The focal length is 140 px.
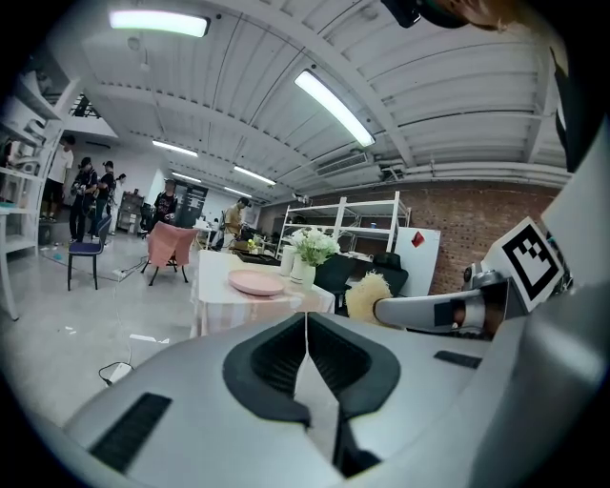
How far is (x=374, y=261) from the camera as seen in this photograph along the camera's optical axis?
1701 millimetres

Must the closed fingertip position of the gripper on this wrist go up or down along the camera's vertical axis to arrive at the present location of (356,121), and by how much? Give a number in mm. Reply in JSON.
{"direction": "up", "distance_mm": 1457}

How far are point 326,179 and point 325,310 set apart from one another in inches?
122.39

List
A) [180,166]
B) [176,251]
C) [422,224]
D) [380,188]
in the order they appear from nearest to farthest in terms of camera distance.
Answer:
[176,251], [422,224], [380,188], [180,166]

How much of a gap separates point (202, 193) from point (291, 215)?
415.8cm

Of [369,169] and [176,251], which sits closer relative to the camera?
[176,251]

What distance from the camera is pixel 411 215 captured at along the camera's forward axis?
2114mm

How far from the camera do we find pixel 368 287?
0.156m

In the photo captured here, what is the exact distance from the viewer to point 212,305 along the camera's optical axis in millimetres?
358

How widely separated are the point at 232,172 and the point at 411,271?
555.2cm

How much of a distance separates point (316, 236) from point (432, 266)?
5.165 ft

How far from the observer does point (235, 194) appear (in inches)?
220.58

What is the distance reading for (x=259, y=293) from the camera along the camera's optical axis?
0.487 metres

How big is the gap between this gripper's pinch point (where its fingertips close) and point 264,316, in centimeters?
43.5

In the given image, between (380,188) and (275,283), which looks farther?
(380,188)

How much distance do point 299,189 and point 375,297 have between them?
5205 mm

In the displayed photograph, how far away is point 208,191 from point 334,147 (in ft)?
17.471

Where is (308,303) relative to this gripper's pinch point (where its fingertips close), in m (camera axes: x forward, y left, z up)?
(0.487, -0.005, -0.211)

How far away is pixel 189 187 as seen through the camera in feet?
15.944

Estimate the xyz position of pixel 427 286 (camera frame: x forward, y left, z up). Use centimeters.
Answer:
(131.5, -139.1, -50.0)

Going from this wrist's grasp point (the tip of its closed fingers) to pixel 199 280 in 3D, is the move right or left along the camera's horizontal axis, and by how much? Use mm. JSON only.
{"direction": "left", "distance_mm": 399}

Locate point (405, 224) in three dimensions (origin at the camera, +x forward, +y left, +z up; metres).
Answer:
(2.100, -1.661, 0.302)

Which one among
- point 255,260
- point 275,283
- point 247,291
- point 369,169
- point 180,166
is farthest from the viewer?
point 180,166

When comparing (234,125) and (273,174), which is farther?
(273,174)

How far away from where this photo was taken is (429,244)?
138.8 centimetres

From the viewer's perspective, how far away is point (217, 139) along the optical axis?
2667 mm

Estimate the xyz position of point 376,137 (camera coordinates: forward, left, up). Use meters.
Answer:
(1.768, -1.070, 1.591)
